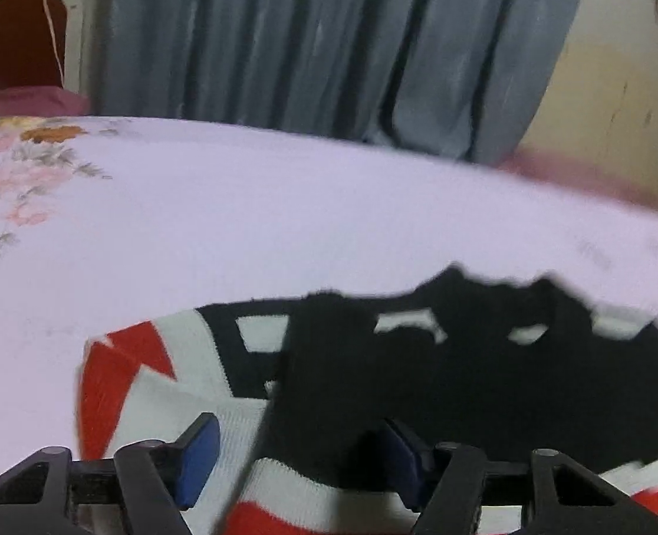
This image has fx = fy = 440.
How much farther away does the grey curtain at (331,23) sit than the small garment at (448,376)? Give it in cm. Answer in a sentence.
Answer: From the viewpoint, the grey curtain at (331,23) is farther than the small garment at (448,376) by approximately 105.3 cm.
How far off is the pale pink bedsheet at (241,205) from whoever took this picture? Give it in cm. Answer in a sentence.
Answer: The pale pink bedsheet at (241,205) lies at roughly 27.4 cm from the camera.
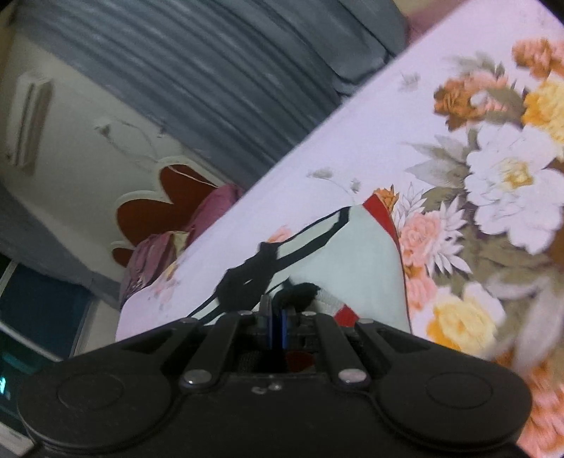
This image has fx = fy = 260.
How much farther away does the spot at pixel (165,227) sit than the spot at pixel (159,38)? Give it in cm. Answer in a sentence.
Answer: From the viewpoint, the spot at pixel (165,227) is farther than the spot at pixel (159,38) by approximately 89.4 cm.
How far off is the spot at pixel (148,242) from whoever took this picture? Give it in cm. Answer in a sentence.
Answer: The spot at pixel (148,242) lies at roughly 163.2 cm from the camera.
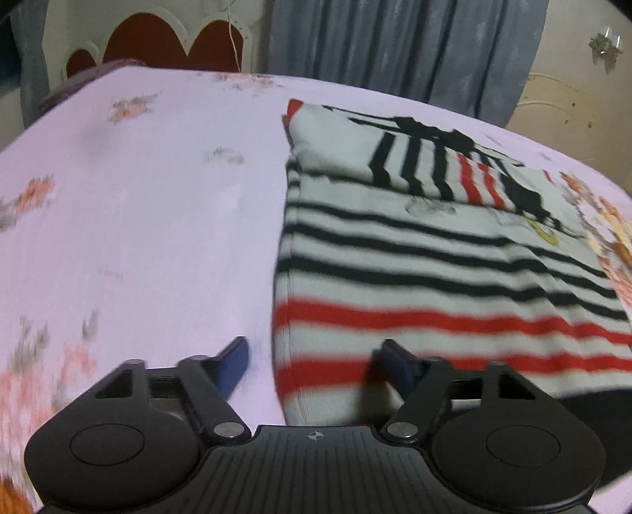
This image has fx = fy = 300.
How much farther away does the pink floral bedsheet at (138,222) sit than the spot at pixel (416,325)? Give it in cm. Answer in a sentence.
Answer: From the viewpoint, the pink floral bedsheet at (138,222) is farther than the spot at pixel (416,325) by approximately 2.9 cm.
How far off is the spot at pixel (442,393) from whoever took this picture? Give it in cm. Answer in a sentence.
Answer: The spot at pixel (442,393) lies at roughly 7.7 cm from the camera.
